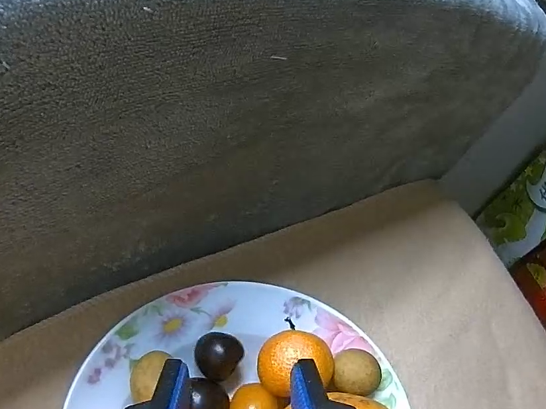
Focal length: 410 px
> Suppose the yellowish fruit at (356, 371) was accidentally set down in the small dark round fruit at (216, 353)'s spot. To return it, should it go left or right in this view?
right
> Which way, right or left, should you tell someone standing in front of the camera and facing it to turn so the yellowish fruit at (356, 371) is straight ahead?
left
